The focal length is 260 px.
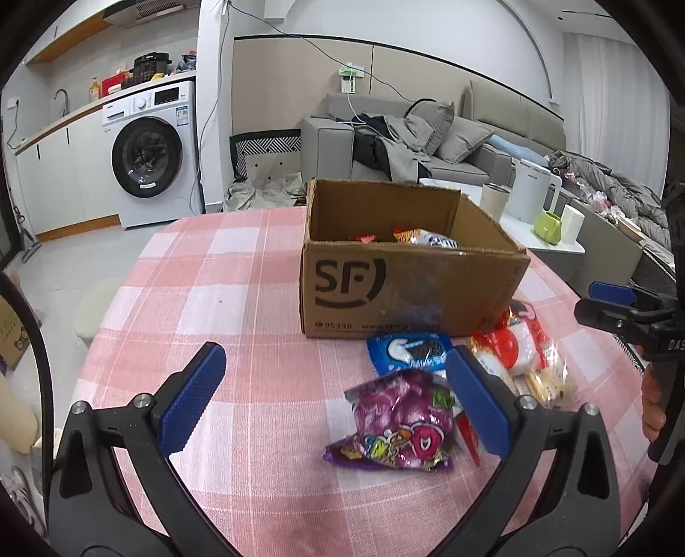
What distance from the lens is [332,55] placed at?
148.7 cm

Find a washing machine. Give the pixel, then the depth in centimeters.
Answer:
(150, 158), 121.7 centimeters

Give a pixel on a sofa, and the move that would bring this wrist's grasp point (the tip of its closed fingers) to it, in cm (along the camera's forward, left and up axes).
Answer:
(455, 172), offset (129.3, -74.0, 62.1)

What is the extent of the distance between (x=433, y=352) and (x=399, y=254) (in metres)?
0.086

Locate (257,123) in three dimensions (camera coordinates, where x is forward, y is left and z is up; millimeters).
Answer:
(1713, 589, 1093)

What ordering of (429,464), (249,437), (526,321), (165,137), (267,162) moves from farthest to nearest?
(267,162) > (165,137) > (526,321) > (249,437) > (429,464)

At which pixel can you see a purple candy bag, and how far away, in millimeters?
[397, 424], 131 millimeters

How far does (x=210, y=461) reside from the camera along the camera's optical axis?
5.25 inches

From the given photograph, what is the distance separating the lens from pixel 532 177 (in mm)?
715

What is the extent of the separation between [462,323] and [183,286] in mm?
318

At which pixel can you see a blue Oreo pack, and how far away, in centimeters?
(406, 351), 19.6 centimeters

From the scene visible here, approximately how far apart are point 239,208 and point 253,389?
4.826ft

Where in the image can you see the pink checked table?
(223, 300)

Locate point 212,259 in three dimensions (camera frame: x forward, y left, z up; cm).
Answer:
(33.9, 17.3, 1.2)

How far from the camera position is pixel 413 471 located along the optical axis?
139 millimetres

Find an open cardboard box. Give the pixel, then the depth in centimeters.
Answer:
[411, 291], 20.3 centimeters

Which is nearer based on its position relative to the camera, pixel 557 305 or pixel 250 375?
pixel 250 375

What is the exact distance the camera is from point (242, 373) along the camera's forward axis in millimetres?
202

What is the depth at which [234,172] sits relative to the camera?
1835mm

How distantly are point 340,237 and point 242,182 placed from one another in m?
1.709

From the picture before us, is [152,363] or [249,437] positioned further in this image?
[152,363]

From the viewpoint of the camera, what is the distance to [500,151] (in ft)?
4.864

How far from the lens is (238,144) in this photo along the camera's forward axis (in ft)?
5.652
